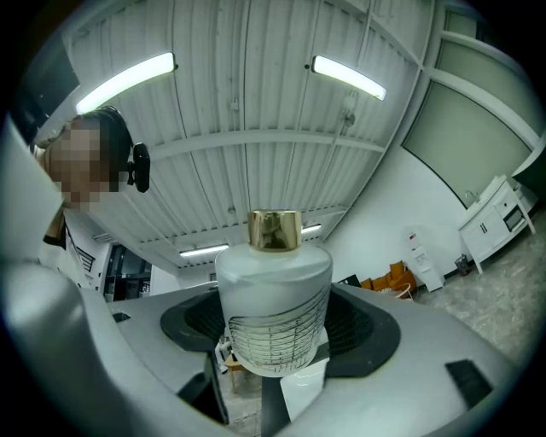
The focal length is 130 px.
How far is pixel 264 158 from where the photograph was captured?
186.6 cm

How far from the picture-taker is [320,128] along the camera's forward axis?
1.690 m

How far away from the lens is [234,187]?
212.6 cm

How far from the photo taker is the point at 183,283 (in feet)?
12.315

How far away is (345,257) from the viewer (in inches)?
164.50

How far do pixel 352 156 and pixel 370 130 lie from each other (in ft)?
2.123

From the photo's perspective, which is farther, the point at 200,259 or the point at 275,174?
the point at 200,259

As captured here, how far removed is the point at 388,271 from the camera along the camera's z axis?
2.562 metres

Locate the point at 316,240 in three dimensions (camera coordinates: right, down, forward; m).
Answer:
(1.799, 0.870, 5.374)

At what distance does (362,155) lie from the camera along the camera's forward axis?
232.0cm

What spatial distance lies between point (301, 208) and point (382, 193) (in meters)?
2.069

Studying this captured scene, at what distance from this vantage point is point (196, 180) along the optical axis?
1.792 meters

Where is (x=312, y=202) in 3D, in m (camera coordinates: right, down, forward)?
(0.951, -0.444, 3.184)

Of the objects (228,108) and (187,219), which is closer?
(228,108)

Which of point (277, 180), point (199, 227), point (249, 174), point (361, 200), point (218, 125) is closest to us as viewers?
point (218, 125)

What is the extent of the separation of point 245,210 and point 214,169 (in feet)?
3.647

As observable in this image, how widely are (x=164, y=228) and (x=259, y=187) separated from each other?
2.273 m
